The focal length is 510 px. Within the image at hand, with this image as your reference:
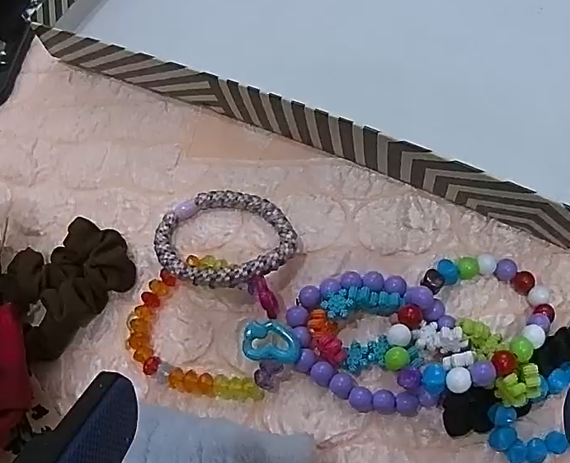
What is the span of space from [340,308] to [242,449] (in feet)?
0.220

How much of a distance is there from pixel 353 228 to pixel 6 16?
0.314m

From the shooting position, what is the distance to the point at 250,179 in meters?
0.239

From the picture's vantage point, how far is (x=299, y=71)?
25.8cm

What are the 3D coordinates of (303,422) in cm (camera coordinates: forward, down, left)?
(19.1, 7.5, -0.6)

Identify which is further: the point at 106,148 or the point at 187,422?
the point at 106,148

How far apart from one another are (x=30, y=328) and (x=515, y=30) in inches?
11.79

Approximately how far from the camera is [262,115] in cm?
23.1

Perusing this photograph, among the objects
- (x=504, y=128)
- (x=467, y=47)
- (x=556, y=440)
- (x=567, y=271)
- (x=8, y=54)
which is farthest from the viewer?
(x=8, y=54)

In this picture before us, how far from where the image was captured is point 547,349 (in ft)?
0.552

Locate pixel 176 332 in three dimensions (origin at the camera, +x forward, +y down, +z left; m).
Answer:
(0.215, 0.043, 0.048)

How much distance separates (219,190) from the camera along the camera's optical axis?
23.5 cm

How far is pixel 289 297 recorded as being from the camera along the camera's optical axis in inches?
8.41

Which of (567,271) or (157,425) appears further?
(567,271)

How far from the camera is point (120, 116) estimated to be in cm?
27.0

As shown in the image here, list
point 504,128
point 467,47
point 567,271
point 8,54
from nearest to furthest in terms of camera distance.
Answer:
point 567,271
point 504,128
point 467,47
point 8,54

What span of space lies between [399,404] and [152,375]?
10.4cm

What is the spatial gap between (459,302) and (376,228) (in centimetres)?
4.8

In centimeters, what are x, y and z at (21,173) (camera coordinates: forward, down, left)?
(26.5, -3.3, 15.4)

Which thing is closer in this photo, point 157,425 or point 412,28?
point 157,425

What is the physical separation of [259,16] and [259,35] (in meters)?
0.015

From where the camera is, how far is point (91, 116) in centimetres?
27.4

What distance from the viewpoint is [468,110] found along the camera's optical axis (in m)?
0.234
